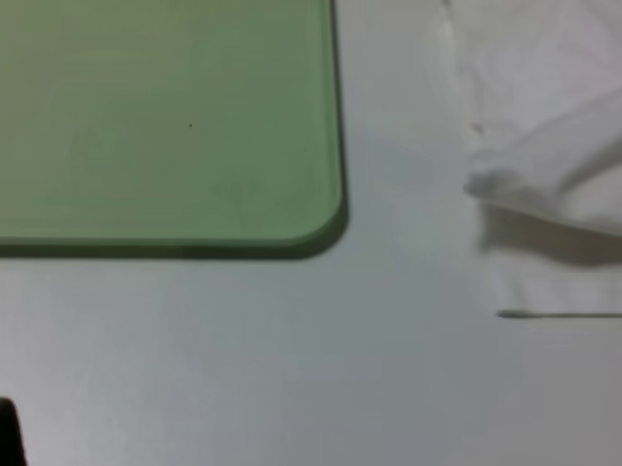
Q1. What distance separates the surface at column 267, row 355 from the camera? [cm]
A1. ~37.1 centimeters

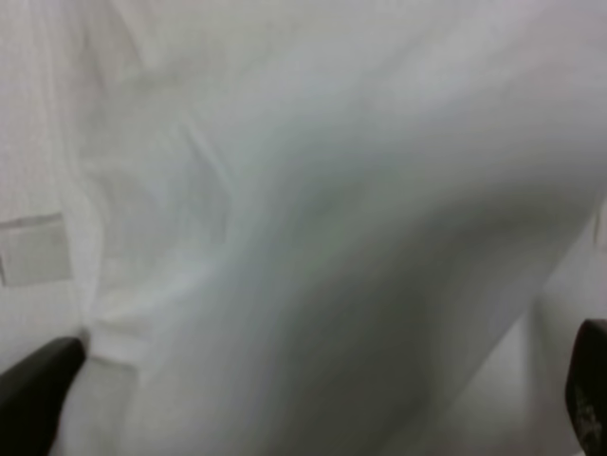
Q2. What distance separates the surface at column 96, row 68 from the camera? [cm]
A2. ~12.3 centimeters

